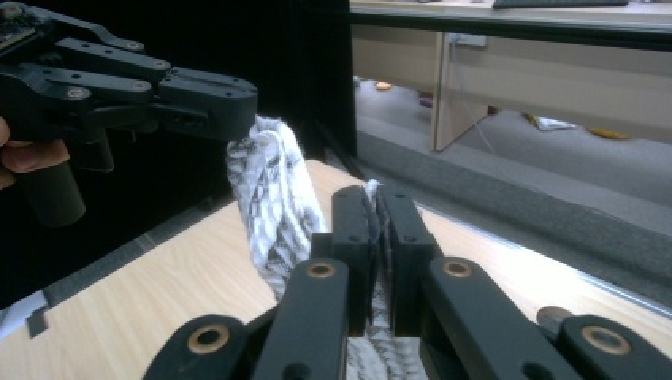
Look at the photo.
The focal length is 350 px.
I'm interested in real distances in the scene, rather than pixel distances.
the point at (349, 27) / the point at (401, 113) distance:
1.08 m
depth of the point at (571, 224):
1.38 m
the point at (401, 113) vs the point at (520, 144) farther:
The point at (401, 113)
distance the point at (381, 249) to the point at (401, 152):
1.89 m
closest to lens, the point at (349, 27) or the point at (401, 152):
The point at (349, 27)
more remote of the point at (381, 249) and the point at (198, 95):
The point at (198, 95)
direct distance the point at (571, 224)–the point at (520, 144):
0.63 m
